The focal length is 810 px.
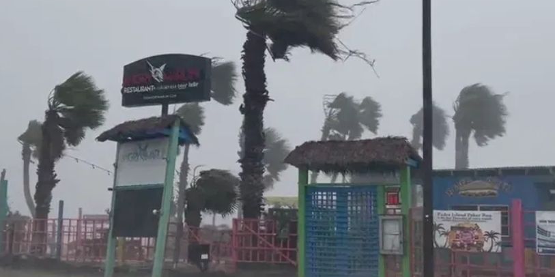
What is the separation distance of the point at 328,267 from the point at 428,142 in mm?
3833

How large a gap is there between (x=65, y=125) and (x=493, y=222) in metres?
15.8

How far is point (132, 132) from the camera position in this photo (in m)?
21.1

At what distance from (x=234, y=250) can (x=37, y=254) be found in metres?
8.36

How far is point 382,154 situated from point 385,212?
1319mm

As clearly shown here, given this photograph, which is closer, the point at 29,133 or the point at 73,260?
the point at 73,260

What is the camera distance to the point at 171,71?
21.7 m

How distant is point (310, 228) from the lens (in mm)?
19288

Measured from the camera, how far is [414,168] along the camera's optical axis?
20.3 metres

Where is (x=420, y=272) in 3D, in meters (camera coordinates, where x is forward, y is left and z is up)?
(18.82, -3.28, -3.09)

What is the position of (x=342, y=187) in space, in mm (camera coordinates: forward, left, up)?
(19020, -1510, -1153)

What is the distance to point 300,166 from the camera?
63.5 ft

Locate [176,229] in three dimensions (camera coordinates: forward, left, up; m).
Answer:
(23.09, 2.87, -2.59)

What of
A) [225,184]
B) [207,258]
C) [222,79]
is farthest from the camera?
[222,79]

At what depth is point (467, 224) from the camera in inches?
705

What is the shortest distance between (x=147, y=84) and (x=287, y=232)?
224 inches

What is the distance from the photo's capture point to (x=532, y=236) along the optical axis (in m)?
17.4

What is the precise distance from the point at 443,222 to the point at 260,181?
238 inches

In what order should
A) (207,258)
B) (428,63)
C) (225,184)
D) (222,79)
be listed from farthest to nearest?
(222,79) > (225,184) > (207,258) > (428,63)

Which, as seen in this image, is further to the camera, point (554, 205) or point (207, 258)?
point (554, 205)

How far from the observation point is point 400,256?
18199mm

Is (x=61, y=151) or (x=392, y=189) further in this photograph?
(x=61, y=151)

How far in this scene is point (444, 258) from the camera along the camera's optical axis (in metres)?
18.3
